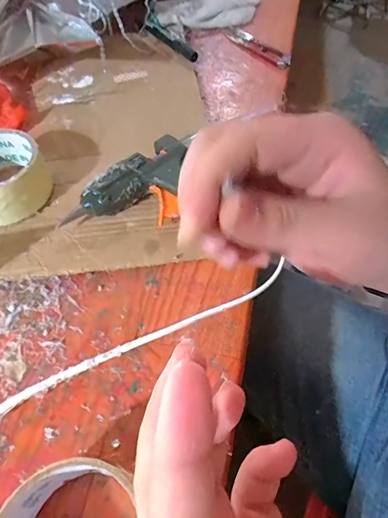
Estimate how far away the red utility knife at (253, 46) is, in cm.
49.4
